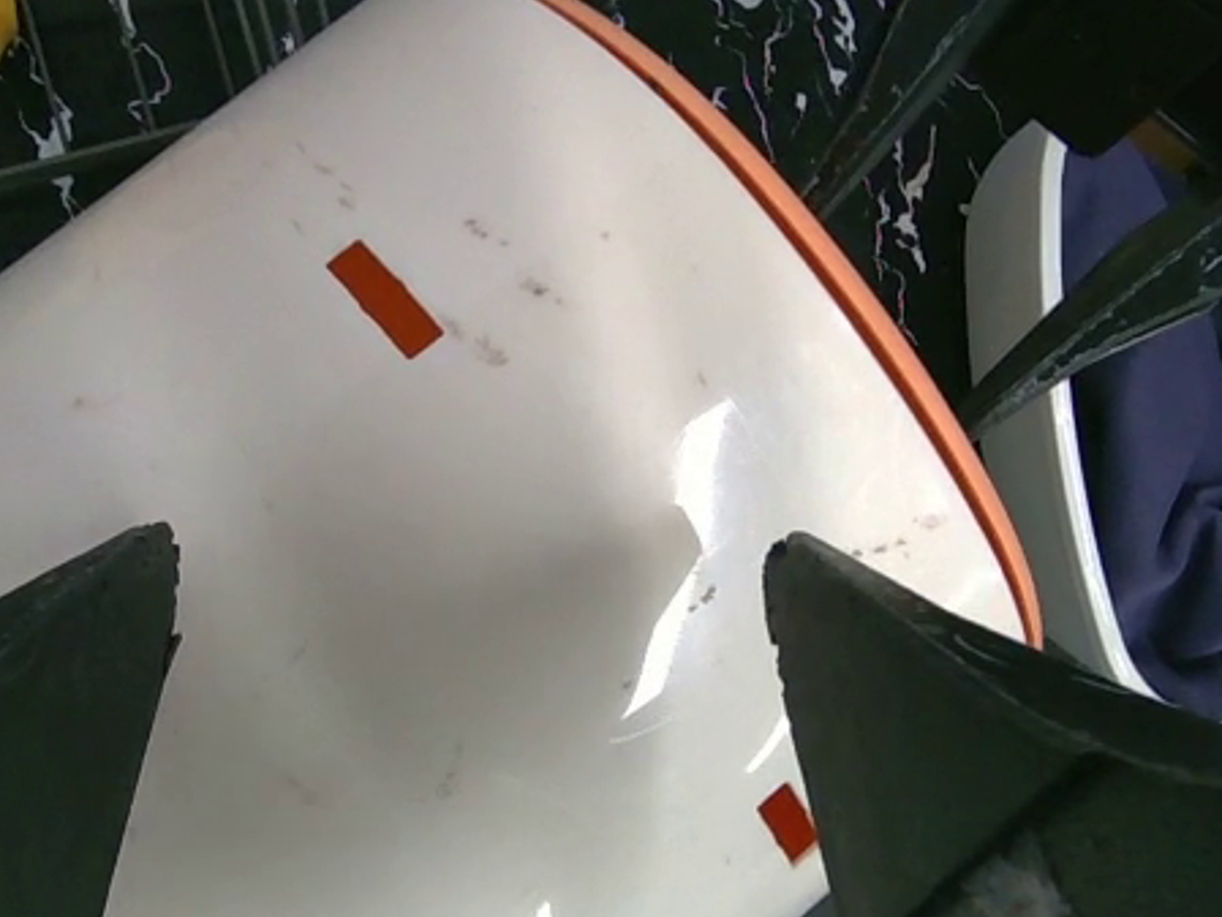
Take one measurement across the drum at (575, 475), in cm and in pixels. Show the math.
Physical size ≈ 13.5 cm
Opposite edges: (100, 833), (851, 269)
Size in pixels = √((851 - 100)² + (833 - 269)²) = 939 px
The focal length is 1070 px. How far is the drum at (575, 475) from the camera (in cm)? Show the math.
Distance = focal length × physical size / size in pixels = 1070 × 13.5 / 939 = 15.4 cm
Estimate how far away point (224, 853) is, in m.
0.15
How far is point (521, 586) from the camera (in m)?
0.16
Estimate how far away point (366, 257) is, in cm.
16.9
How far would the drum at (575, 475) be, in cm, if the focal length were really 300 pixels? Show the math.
Distance = focal length × physical size / size in pixels = 300 × 13.5 / 939 = 4.3 cm
